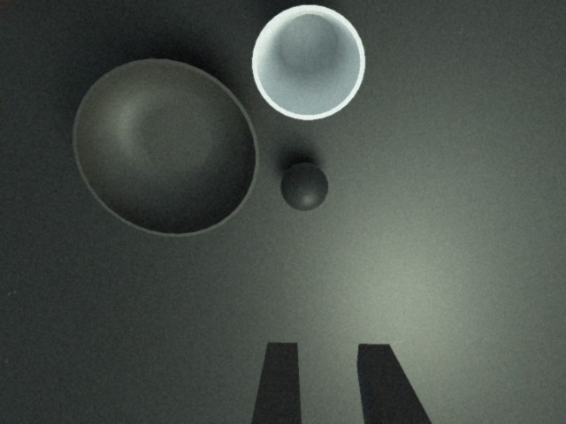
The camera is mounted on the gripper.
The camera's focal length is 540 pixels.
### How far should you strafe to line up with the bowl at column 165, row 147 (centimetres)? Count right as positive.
-11.7

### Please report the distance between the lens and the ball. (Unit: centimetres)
45.9

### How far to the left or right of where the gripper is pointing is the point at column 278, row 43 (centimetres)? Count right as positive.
-1.5

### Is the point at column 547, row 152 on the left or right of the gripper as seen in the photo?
right

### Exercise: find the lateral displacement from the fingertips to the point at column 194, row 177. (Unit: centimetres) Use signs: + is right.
-9.3

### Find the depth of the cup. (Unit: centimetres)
45.0

